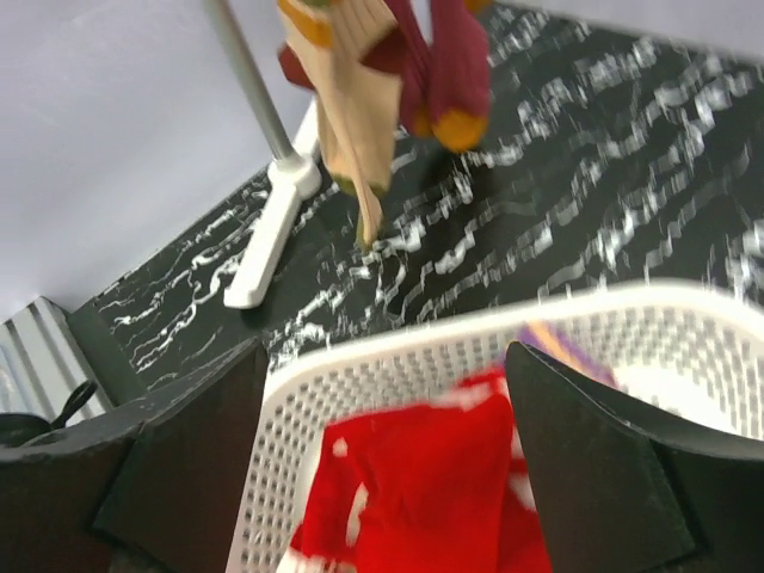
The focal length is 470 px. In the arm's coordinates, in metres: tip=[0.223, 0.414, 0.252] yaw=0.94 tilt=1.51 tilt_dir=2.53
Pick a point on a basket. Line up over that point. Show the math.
Basket: pixel (688, 331)
Where the gripper would land: (445, 470)
Error right in the picture ≈ 0.165 m
Error up in the picture ≈ 0.088 m
Picture right, in the arm's axes = (cos(yaw), sin(yaw)) = (cos(0.94), sin(0.94)) = (0.590, 0.808)
Picture up, in the arm's axes = (-sin(yaw), cos(yaw)) = (-0.808, 0.590)
Move = error right · picture right + error up · picture up = 0.165 · (0.590, 0.808) + 0.088 · (-0.808, 0.590) = (0.026, 0.185) m
Target = tip + move = (0.223, 0.414) + (0.026, 0.185) = (0.249, 0.599) m
Distance to move = √(0.026² + 0.185²) = 0.187 m
Already lined up (within 0.02 m)? 0.187 ≥ 0.02, so no
